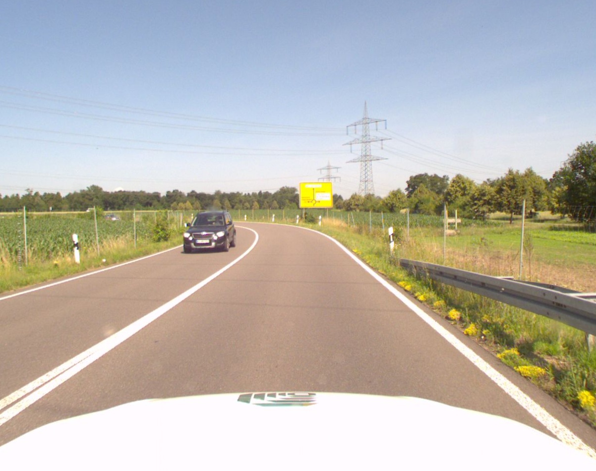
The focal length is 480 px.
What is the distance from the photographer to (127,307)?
25.8ft

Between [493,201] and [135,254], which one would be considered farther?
[493,201]

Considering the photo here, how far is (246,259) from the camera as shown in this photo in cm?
1545

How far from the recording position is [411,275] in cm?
1048

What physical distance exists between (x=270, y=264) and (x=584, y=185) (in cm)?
3860

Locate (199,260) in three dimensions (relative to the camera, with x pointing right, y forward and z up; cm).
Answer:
(-326, 1552, -80)

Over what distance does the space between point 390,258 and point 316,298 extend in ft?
17.2

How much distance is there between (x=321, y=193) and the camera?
164 feet

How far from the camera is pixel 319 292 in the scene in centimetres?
900

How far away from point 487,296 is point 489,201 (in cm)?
7101

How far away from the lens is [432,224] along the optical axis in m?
52.9

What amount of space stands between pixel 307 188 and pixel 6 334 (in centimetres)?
4437

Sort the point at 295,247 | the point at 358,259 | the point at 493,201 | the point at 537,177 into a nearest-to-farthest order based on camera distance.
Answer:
the point at 358,259 < the point at 295,247 < the point at 493,201 < the point at 537,177

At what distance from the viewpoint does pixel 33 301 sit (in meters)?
8.51

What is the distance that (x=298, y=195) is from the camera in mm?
49210

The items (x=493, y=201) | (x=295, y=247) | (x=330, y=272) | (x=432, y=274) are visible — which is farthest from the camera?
(x=493, y=201)

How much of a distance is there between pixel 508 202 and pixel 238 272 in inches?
2323

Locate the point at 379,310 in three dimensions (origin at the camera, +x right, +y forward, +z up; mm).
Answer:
(1185, 7356, -1095)

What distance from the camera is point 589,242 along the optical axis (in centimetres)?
3295

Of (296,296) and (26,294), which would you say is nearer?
(296,296)

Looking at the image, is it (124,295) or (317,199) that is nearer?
(124,295)

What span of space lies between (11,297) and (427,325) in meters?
7.66

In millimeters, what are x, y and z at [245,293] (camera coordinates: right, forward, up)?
(-1013, 8940, -1046)
